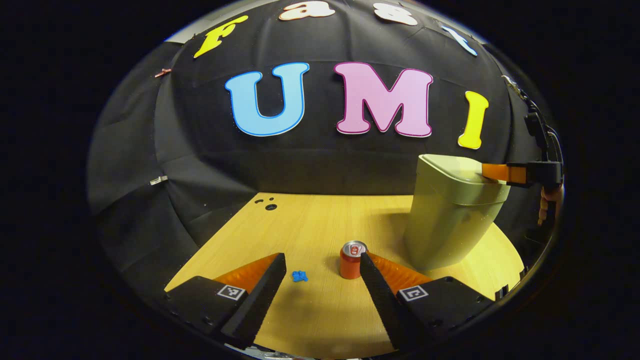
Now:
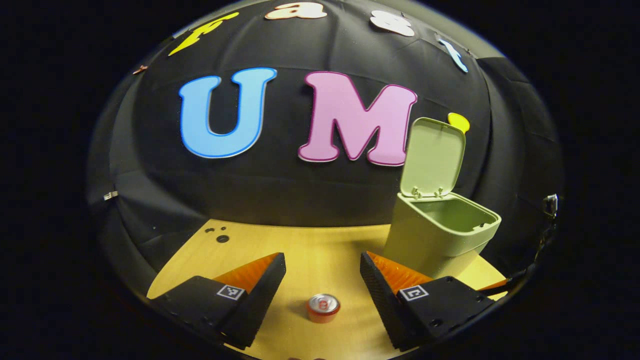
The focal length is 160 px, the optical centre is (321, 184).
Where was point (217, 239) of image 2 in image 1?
[266, 208]
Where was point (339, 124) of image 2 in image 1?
[368, 103]
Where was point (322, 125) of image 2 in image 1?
[354, 104]
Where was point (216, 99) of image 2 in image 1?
[261, 90]
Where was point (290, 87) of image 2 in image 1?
[322, 76]
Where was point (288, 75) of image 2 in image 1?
[319, 67]
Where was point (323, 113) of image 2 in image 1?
[353, 95]
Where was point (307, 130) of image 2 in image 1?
[342, 109]
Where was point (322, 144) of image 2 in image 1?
[355, 120]
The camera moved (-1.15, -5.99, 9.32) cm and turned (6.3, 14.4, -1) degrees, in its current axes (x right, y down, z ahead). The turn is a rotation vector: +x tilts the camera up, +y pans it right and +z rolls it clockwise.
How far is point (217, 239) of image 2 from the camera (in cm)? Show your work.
In image 1: (266, 208)
Lens distortion: too large to triangulate
Depth by eye: about 49.8 cm
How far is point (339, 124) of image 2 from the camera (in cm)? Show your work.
In image 1: (368, 103)
Lens distortion: too large to triangulate
Depth by eye: about 42.2 cm
